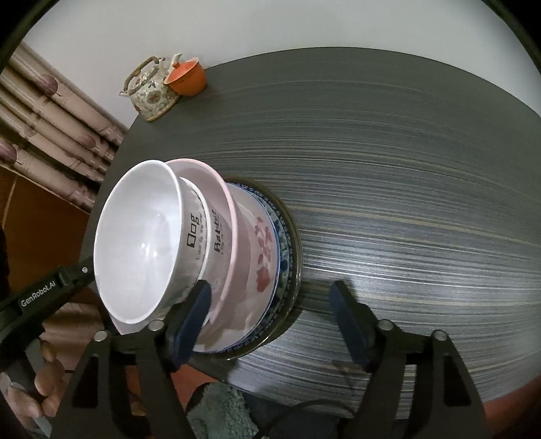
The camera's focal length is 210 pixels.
depth from camera for the plain white bowl at (139, 243)
Round it. Use a full sentence. Answer: In camera coordinates, the plain white bowl at (139, 243) has a depth of 16 centimetres.
If I'm looking through this camera, how far away is the pink plate at (223, 189)? Round it. Use a full sentence. Answer: The pink plate at (223, 189) sits 13 centimetres from the camera.
Work out how much farther the flowered teapot at (152, 91) lies from the camera than point (392, 304) does. Round it. Use a full sentence. Answer: The range offset of the flowered teapot at (152, 91) beyond point (392, 304) is 16 centimetres.
Need to know if the orange lidded cup at (188, 79) is further from the camera than the blue-rimmed plate at (282, 243). (yes/no) Answer: yes
depth from camera for point (140, 212)
Round it. Use a full sentence. Answer: The image puts point (140, 212) at a depth of 16 centimetres.
Which lies at the greater depth: point (202, 109) or point (168, 291)? Use a full sentence. Answer: For point (202, 109) versus point (168, 291), the deeper object is point (202, 109).
